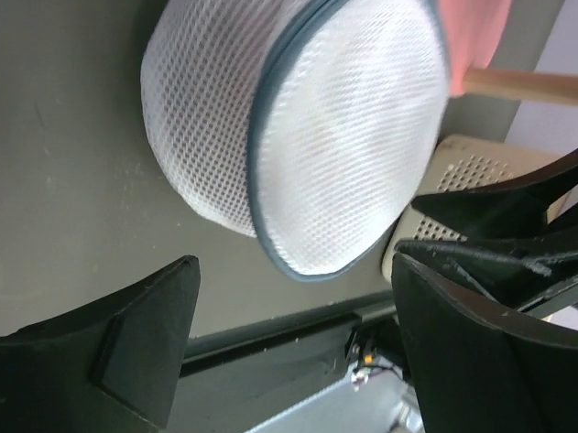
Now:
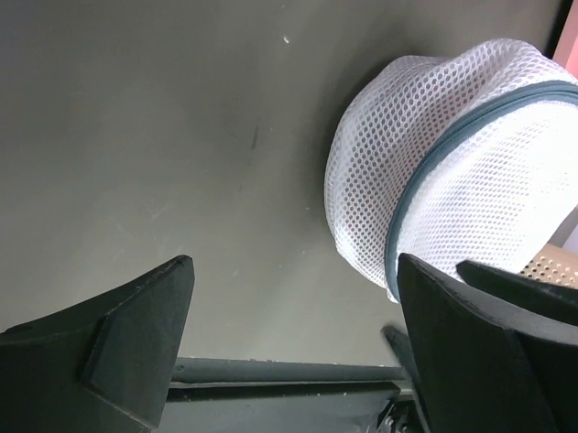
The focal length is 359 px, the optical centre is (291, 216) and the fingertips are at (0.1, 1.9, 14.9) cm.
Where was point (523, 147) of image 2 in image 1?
[369, 56]
